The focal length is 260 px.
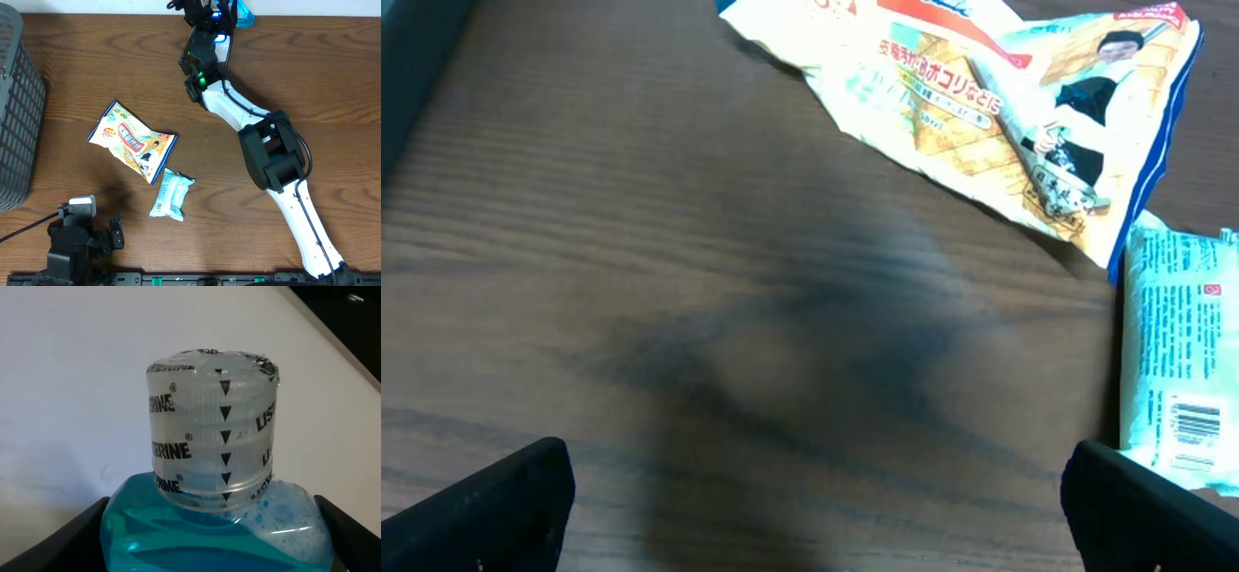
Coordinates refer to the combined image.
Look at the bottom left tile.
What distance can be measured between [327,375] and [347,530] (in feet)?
0.780

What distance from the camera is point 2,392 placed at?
15.1cm

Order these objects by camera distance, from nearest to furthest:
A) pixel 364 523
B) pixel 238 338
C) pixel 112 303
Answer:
pixel 112 303
pixel 238 338
pixel 364 523

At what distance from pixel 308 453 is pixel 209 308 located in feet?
0.673

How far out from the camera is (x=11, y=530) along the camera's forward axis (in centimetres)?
18.4

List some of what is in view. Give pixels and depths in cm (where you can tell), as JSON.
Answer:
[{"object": "cap", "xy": [212, 429]}, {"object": "mouthwash bottle", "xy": [212, 532], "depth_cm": 7.0}]

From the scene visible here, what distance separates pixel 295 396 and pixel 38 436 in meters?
0.222

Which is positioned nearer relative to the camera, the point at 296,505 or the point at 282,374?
the point at 296,505

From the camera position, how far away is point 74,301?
5.82 inches

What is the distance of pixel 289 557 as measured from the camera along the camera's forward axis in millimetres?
67

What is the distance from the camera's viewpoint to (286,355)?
0.229 m

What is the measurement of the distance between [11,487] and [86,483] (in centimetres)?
4.4

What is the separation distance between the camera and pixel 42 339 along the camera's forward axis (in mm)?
148

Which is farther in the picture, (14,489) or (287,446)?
(287,446)

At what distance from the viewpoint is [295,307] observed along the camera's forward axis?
213mm

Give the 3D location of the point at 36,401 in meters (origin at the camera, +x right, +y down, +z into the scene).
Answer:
(-0.091, -0.016, 0.159)

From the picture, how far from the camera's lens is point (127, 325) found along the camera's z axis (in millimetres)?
163

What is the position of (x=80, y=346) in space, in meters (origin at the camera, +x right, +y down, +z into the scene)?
(-0.065, -0.049, 0.157)
